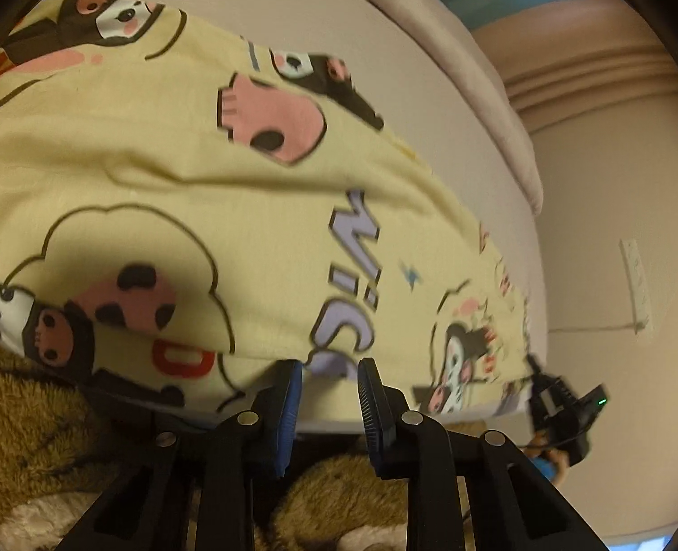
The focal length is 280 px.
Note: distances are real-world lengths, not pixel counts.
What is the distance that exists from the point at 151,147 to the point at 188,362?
0.085 metres

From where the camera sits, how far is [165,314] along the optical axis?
0.269 ft

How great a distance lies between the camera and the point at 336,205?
145 mm

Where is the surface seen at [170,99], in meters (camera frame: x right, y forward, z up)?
(-0.074, 0.089, 0.081)

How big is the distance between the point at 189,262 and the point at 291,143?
0.070m

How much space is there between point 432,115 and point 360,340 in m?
0.314

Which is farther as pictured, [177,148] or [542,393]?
[542,393]

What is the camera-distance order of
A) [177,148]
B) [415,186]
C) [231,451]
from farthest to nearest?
[415,186], [177,148], [231,451]

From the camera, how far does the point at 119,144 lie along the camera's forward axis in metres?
0.075

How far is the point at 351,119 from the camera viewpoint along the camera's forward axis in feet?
0.493

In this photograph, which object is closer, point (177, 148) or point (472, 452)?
point (472, 452)

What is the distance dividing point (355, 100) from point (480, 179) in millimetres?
294

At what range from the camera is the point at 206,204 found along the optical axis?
99 millimetres

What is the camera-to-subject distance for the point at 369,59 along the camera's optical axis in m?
0.238

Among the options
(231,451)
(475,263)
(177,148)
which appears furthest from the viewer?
(475,263)

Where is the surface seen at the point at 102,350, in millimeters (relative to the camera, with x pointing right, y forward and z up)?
(-82, 67, -24)

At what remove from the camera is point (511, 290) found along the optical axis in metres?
0.347

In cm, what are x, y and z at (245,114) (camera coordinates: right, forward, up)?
(-4.0, 10.3, 7.2)

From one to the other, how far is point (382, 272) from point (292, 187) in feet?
0.228

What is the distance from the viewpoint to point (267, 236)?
0.115 m

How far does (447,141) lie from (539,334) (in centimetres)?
49.4

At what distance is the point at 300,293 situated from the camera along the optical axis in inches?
4.74

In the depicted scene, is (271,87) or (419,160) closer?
(271,87)
